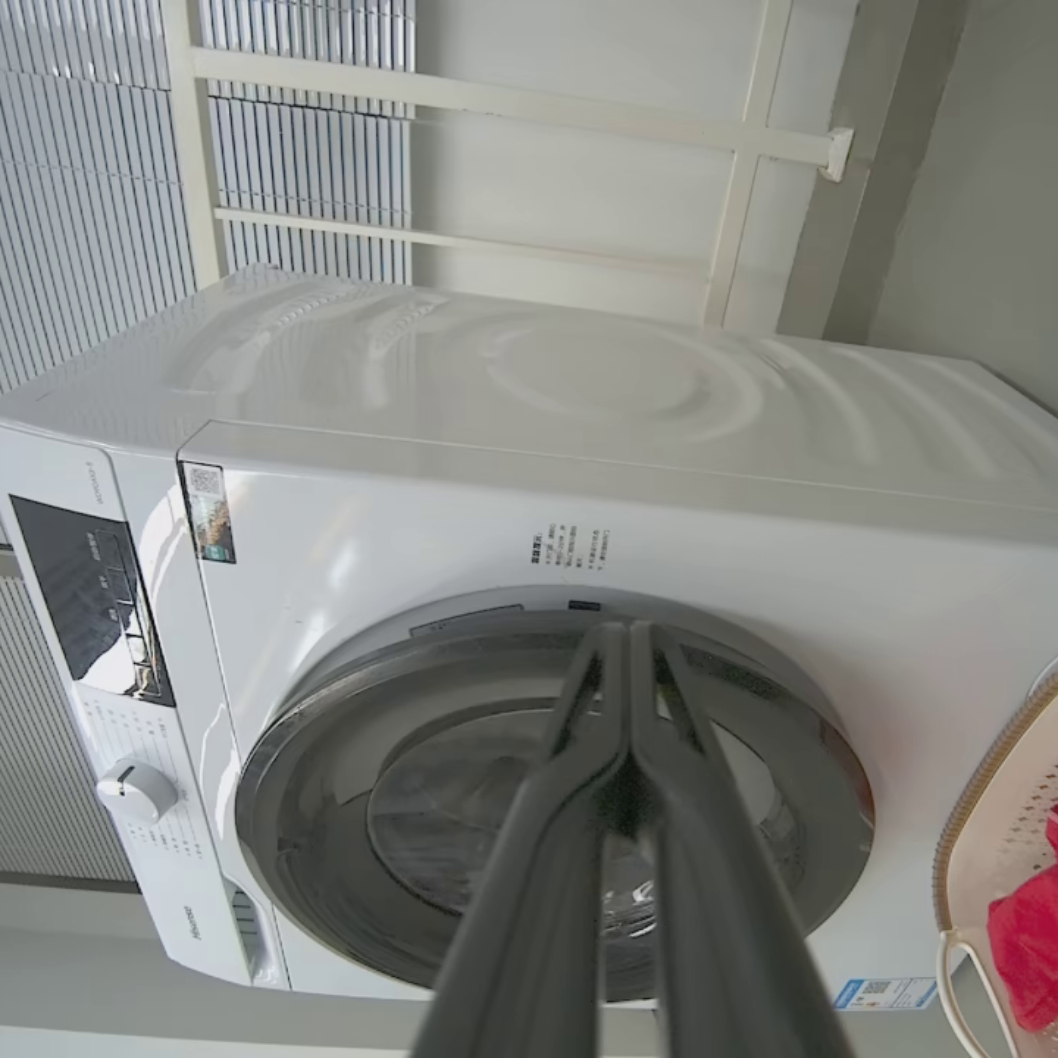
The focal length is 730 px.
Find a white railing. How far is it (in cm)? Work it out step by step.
Location: (747, 137)
Edge pixels: (181, 162), (845, 162)
Size in pixels = 845 - 181 = 664 px
Physical size ≈ 93.4 cm
Distance = focal length × physical size / size in pixels = 730 × 93.4 / 664 = 102.7 cm
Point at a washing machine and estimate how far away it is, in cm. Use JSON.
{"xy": [354, 482], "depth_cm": 40.0}
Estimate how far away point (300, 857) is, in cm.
49.9
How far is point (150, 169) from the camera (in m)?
1.102
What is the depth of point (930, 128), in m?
0.909
